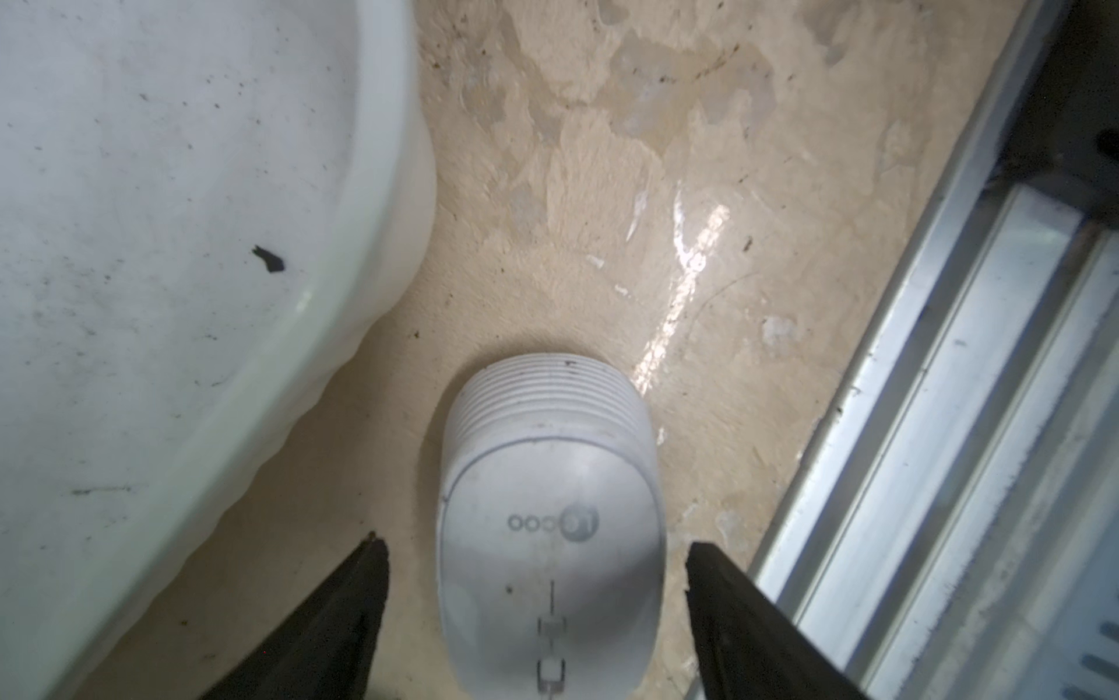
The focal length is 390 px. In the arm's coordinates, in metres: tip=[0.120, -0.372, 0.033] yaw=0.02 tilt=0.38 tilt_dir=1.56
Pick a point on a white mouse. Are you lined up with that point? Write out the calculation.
White mouse: at (550, 532)
Spot straight below the gripper: (544, 561)
Error right in the image ≈ 0.001 m
Error up in the image ≈ 0.014 m
Image right, in the arm's axes = (cos(yaw), sin(yaw)) = (cos(0.02), sin(0.02)) = (1.000, 0.020)
Image up, in the arm's axes = (-sin(yaw), cos(yaw)) = (-0.020, 1.000)
Move = error right × image right + error up × image up = 0.001 × (1.000, 0.020) + 0.014 × (-0.020, 1.000) = (0.001, 0.014) m
Target = tip + move = (0.120, -0.372) + (0.001, 0.014) = (0.121, -0.358) m
Distance to move = √(0.001² + 0.014²) = 0.014 m
Lined up (within 0.02 m)? 0.014 < 0.02, so yes
